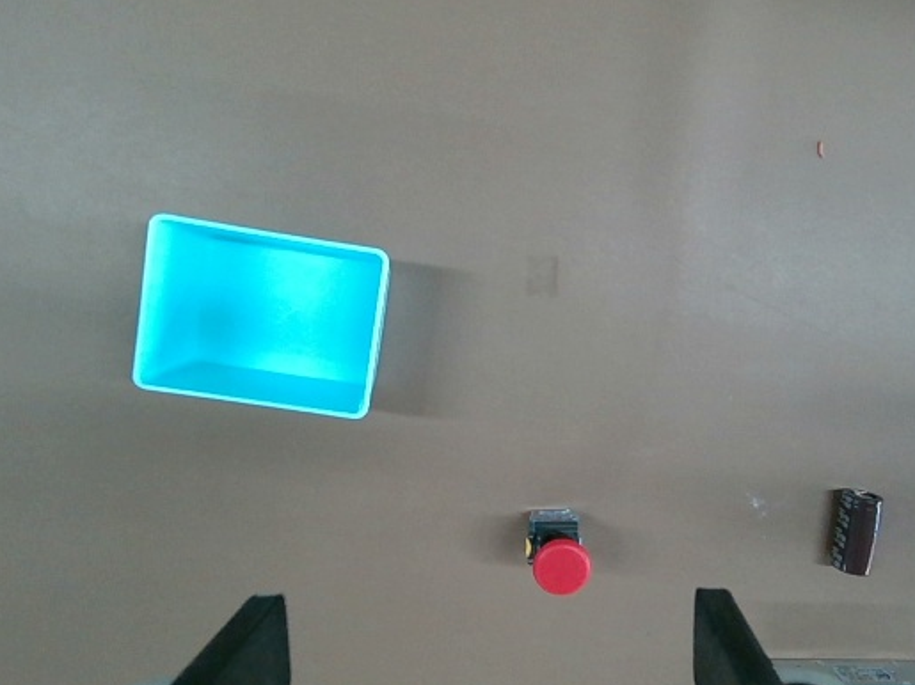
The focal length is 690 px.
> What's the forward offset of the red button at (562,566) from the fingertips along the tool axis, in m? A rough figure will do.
0.28
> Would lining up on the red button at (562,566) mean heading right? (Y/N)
Y.
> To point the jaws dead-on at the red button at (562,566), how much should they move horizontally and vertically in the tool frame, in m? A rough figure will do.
right 0.03 / down 0.11
